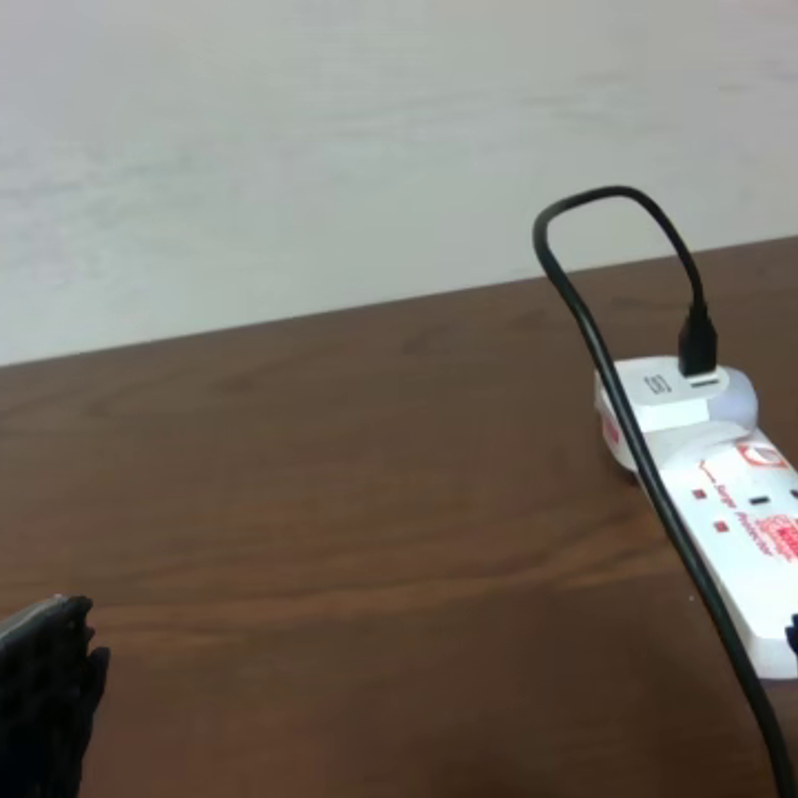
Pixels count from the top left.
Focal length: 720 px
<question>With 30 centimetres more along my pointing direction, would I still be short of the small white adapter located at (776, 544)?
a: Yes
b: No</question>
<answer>b</answer>
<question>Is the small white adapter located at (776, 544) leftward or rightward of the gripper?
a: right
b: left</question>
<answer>a</answer>
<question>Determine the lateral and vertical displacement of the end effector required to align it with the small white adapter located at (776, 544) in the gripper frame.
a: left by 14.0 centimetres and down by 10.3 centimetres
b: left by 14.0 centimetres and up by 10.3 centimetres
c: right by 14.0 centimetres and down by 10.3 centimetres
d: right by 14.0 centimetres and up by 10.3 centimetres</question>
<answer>c</answer>
